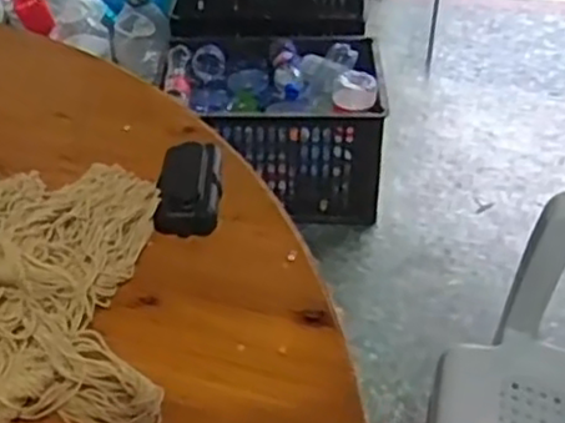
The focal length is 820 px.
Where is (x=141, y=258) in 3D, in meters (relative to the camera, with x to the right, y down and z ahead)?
(-0.108, 0.036, 0.618)

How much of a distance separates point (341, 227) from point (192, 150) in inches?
44.52

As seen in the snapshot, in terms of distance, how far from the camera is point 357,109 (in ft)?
5.471

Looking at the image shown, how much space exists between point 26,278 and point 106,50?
165.8cm

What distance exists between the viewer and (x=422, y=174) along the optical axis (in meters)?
1.981

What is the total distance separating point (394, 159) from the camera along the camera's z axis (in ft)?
6.522

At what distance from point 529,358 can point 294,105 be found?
876 mm

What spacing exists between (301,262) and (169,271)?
100 millimetres

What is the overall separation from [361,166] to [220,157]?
1.092 meters

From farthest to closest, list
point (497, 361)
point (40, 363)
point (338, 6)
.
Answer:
point (338, 6) → point (497, 361) → point (40, 363)

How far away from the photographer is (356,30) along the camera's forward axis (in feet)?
6.485

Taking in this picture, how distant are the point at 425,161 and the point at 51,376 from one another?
1.586m

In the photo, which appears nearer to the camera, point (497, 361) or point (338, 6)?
point (497, 361)

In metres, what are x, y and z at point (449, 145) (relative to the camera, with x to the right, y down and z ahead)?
(0.405, -0.163, 2.056)

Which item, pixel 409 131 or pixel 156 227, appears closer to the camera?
pixel 156 227

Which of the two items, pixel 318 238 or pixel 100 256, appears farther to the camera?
pixel 318 238

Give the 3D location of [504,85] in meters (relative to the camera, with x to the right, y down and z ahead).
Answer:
(0.601, -0.346, 2.305)

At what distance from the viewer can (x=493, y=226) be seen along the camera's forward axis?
1.838 metres

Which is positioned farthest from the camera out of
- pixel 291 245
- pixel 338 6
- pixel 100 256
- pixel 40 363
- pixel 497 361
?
pixel 338 6

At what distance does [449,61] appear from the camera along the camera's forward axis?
240.0 centimetres

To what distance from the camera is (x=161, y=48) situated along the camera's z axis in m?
1.979

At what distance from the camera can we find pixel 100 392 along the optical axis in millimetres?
514

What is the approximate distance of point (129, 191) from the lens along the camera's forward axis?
65.3cm
